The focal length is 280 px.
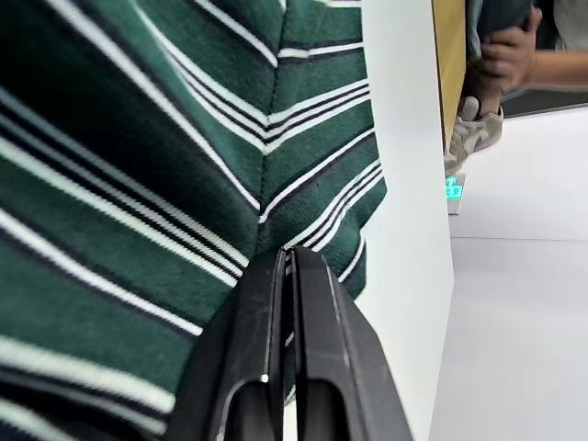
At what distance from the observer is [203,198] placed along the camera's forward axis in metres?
0.076

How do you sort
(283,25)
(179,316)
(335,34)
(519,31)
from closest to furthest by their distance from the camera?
(179,316) → (283,25) → (335,34) → (519,31)

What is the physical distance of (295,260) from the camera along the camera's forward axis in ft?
0.296

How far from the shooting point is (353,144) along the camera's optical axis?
0.137 meters

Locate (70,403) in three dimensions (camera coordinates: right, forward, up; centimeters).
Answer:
(-4.6, 5.7, -3.4)

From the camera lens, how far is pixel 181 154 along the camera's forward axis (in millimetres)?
71

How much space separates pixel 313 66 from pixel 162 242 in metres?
0.091

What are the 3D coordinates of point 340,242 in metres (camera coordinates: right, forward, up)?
(0.022, 0.127, -0.002)

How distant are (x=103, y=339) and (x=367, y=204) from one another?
13.0 centimetres

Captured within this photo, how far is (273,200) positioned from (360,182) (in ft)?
0.204

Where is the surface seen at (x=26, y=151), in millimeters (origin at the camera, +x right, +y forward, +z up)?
(-49, 51, 16)

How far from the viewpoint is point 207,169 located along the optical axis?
7.5 cm

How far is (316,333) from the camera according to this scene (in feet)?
0.198

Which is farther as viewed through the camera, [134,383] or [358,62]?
[358,62]

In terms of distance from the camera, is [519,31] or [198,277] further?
[519,31]

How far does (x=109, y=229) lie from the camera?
0.064 metres

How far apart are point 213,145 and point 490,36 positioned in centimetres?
68.7

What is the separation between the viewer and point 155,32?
6.7 centimetres

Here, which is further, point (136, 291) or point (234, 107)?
point (234, 107)

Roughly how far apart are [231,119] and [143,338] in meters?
0.067

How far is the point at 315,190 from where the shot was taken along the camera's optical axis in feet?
0.377

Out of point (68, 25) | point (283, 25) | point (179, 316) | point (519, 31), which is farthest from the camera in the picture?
point (519, 31)

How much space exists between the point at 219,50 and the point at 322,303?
77 mm
